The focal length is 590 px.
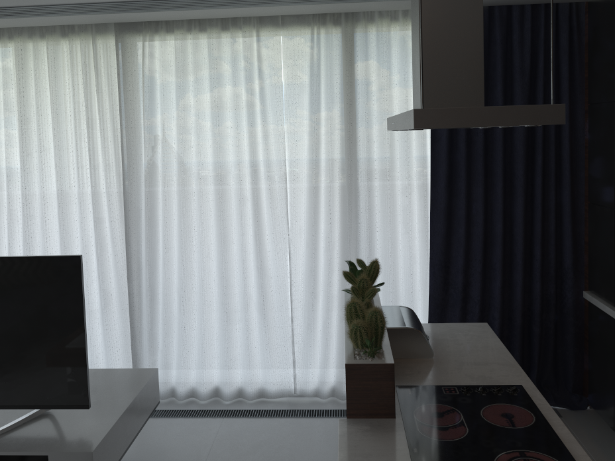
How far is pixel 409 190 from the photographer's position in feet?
12.4

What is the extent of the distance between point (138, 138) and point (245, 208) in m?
0.86

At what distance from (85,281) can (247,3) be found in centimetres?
218

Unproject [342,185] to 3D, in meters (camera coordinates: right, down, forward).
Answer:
(0.23, -0.30, 3.85)

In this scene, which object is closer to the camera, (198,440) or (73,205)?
(198,440)

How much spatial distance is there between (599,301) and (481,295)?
0.68 meters

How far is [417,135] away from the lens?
3.74 m

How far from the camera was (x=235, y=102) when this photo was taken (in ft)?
12.3

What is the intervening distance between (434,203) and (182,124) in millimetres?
1711

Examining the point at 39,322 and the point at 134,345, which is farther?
the point at 134,345

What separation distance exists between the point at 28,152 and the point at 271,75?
173 cm

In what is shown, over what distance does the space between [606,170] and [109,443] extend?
9.75ft

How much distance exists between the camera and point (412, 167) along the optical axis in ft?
12.5

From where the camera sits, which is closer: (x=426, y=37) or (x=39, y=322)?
(x=426, y=37)

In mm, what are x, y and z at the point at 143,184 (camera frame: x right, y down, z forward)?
(-1109, -312, 3944)

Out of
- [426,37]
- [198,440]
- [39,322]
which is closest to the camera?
[426,37]

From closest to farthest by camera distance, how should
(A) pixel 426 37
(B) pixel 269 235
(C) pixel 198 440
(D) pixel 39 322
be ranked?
(A) pixel 426 37, (D) pixel 39 322, (C) pixel 198 440, (B) pixel 269 235

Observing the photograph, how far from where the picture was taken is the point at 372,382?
85.8 inches

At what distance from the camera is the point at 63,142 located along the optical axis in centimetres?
391

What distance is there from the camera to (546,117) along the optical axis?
1.71 metres

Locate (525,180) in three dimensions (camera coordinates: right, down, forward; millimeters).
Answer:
(1368, -314, 3658)

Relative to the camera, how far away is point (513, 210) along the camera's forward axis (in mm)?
3753

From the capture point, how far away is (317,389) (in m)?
4.08
